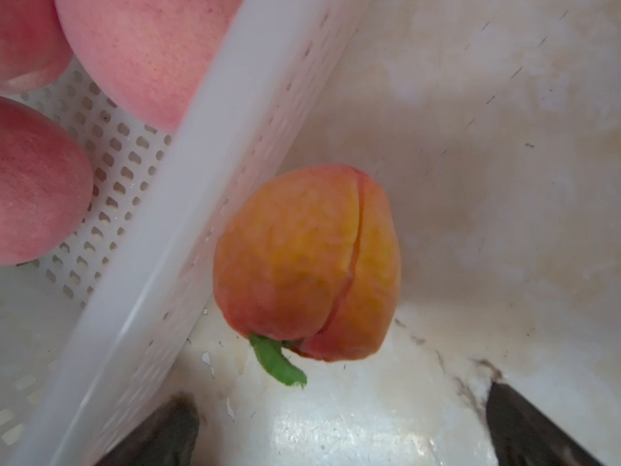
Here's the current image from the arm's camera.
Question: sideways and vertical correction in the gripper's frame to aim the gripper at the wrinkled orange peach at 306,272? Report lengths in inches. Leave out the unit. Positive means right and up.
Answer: -0.5, 1.3

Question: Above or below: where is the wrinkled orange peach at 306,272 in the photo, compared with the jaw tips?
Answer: above

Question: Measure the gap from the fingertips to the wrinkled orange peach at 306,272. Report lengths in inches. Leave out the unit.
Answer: 1.6

